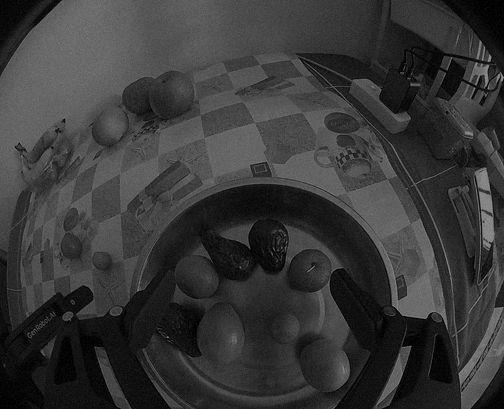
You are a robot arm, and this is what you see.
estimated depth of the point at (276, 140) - 8.8 inches
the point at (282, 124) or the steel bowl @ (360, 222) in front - the steel bowl @ (360, 222)
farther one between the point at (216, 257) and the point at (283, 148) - the point at (283, 148)
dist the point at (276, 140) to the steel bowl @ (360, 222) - 5.5 inches
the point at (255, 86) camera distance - 11.4 inches
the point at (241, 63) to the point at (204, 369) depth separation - 6.6 inches
